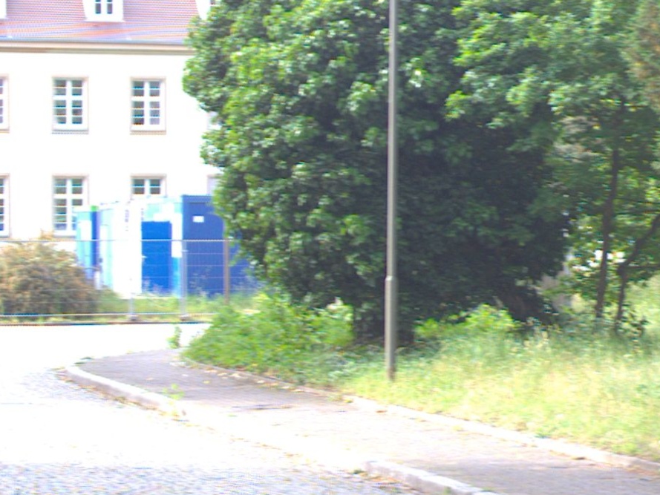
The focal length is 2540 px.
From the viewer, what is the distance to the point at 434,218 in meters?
30.2

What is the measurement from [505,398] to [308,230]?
738 cm

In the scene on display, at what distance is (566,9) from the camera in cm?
3054

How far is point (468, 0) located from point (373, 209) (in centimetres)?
269

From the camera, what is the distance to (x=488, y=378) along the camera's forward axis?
82.9 ft

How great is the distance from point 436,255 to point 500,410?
7123mm

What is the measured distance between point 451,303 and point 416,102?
428 centimetres

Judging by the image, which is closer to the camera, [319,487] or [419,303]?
[319,487]

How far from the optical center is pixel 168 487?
17325 millimetres

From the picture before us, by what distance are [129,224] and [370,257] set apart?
48533mm

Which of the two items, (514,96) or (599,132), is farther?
(599,132)

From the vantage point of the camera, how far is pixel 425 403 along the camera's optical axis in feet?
82.9

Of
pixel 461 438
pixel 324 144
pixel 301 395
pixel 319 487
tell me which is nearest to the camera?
pixel 319 487

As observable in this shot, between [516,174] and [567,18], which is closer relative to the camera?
[567,18]

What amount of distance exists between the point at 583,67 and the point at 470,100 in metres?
1.43

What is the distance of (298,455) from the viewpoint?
836 inches

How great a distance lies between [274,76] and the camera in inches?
1233

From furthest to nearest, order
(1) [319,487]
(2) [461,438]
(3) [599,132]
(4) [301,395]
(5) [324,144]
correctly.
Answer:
(3) [599,132]
(5) [324,144]
(4) [301,395]
(2) [461,438]
(1) [319,487]

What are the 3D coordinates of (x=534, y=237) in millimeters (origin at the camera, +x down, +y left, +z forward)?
(-130, -2558, 31777)

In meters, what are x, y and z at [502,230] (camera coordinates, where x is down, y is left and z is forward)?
(-0.20, -2.04, 30.10)

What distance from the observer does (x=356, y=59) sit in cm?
2964

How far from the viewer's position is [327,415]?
24.9m

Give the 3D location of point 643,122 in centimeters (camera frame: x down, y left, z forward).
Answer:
(-144, -363, 2936)
